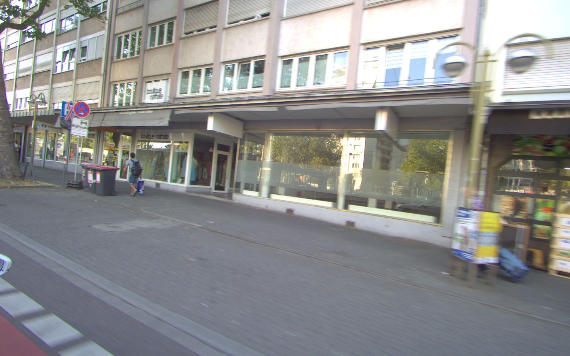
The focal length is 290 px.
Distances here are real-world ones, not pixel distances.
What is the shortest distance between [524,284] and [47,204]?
38.6 feet

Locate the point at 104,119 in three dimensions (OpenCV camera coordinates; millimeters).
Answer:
(-9655, -3397, 15571)

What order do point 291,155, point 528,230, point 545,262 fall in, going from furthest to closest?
point 291,155 → point 545,262 → point 528,230

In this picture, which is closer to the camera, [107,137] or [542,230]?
[542,230]

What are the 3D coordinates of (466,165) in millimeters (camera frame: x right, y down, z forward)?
(4961, -549, 8079)

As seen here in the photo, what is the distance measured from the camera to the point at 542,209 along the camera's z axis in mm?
7246

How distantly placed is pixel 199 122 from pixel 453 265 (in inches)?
457

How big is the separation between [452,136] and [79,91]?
74.2ft

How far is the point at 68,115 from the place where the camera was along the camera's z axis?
1152 centimetres

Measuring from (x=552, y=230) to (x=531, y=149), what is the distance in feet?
6.46

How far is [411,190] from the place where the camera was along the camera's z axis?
8.77 meters

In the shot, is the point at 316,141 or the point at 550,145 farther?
the point at 316,141

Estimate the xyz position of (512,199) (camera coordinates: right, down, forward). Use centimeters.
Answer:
(584, 33, 756)

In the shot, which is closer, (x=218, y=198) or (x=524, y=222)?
(x=524, y=222)

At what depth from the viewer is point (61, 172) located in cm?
1911

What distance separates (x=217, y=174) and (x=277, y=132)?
775 centimetres

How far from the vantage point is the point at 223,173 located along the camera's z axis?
739 inches

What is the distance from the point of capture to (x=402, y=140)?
1065 centimetres

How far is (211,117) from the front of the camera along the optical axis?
417 inches

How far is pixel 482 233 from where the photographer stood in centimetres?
485

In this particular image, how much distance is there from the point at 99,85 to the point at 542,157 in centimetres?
2221

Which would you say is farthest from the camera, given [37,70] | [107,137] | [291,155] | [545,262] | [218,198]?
[37,70]

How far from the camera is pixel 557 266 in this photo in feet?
21.0
